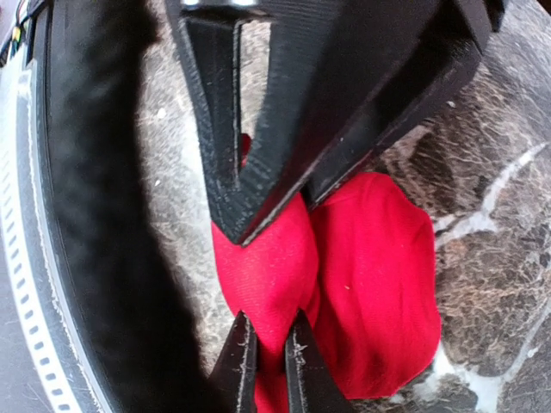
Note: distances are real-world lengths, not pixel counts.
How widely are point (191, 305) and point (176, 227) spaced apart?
0.03 metres

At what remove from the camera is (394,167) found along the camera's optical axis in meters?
0.10

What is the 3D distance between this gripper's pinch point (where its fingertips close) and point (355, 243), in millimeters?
33

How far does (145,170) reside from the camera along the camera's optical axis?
0.418 feet

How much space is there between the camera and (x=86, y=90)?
0.497ft

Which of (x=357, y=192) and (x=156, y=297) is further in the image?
(x=156, y=297)

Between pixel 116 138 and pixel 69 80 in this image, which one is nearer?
pixel 116 138

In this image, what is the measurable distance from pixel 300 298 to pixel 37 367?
0.637ft

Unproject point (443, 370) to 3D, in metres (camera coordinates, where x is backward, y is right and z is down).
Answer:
(-0.082, 0.064, 0.059)

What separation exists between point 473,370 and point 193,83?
0.13 metres

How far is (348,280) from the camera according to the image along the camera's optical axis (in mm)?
86

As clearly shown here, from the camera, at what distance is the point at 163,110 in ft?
0.42

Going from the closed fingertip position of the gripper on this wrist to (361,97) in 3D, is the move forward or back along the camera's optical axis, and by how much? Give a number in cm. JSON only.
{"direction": "back", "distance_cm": 3.8}

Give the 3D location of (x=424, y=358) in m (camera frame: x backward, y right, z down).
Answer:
(-0.079, 0.052, 0.050)

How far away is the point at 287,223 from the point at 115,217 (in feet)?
0.31

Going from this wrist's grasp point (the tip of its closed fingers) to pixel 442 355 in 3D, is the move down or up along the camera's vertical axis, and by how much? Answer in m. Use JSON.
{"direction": "down", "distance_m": 0.023}

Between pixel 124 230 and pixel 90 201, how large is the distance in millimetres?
31

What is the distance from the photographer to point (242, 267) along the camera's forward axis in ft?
0.26

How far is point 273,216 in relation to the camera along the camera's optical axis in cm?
7.3

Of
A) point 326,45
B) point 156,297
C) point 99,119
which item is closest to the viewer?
point 326,45

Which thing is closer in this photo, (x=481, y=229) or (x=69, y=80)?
(x=481, y=229)

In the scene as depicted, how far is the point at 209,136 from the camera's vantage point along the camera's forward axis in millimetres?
72

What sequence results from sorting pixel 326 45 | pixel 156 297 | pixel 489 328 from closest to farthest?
pixel 326 45, pixel 489 328, pixel 156 297

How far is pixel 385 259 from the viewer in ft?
0.28

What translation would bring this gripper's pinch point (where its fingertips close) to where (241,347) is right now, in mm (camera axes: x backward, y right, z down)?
(24, -6, -1)

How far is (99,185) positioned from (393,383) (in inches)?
6.21

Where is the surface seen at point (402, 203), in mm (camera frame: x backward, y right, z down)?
(-88, 43, -1)
